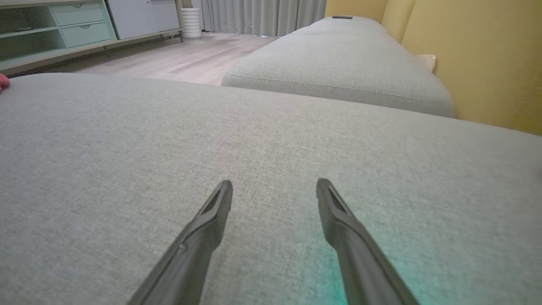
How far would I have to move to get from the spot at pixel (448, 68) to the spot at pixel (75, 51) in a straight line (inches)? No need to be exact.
~96 in.
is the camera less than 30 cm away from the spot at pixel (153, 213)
Yes.
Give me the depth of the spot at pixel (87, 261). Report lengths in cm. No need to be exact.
~9 cm.
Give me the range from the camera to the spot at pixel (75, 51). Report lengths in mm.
~1604 mm.
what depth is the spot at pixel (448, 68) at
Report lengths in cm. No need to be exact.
~55 cm.
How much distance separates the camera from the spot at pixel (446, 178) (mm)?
~145 mm.
